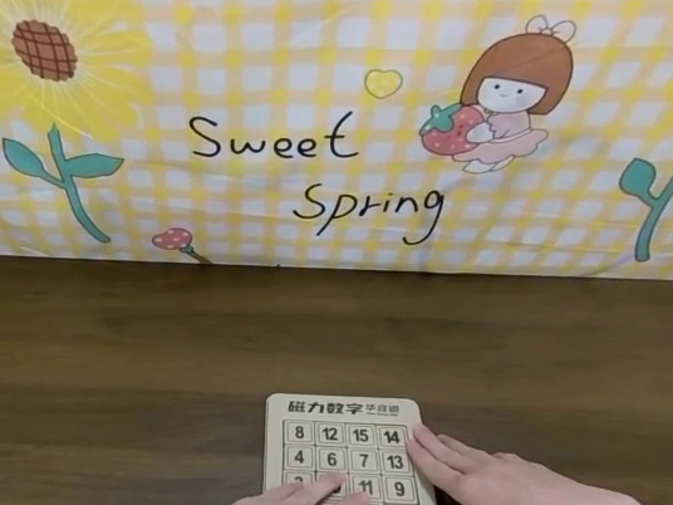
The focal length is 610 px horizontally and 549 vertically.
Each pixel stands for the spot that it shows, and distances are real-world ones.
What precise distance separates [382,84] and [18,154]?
0.37 m

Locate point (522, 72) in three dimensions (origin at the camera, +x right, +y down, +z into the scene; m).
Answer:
(0.156, -0.169, 0.588)

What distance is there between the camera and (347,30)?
0.54 meters

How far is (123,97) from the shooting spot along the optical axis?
1.808ft

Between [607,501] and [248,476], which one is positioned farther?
[248,476]

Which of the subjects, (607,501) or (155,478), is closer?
(607,501)

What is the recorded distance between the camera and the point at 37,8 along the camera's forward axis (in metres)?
0.49

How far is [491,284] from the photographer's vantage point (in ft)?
2.62

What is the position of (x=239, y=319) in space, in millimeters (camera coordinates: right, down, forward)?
(-109, 84, 676)

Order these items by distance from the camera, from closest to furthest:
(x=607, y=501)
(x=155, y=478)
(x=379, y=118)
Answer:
1. (x=607, y=501)
2. (x=155, y=478)
3. (x=379, y=118)

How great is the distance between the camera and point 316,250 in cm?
72.5

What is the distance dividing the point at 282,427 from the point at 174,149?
31.3cm

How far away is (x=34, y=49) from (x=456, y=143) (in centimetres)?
39.6

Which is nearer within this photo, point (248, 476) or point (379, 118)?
point (248, 476)

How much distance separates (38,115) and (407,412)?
18.81 inches

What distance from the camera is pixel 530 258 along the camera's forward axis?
0.77 meters

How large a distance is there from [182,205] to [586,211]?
433 millimetres

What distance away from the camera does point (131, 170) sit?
61.5cm

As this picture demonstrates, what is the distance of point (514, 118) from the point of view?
2.041ft

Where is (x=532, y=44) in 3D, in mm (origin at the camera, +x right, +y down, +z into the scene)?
(158, -189, 572)

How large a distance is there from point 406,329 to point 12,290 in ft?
1.52

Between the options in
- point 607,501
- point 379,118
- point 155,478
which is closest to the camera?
point 607,501

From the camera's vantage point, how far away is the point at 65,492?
478mm
